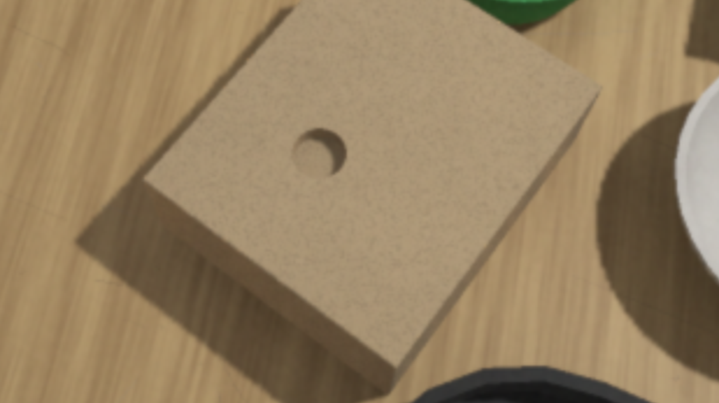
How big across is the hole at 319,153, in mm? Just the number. 17
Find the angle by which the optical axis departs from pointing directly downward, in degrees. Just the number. 20
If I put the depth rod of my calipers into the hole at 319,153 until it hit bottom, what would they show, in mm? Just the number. 6
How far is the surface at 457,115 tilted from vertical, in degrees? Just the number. 90
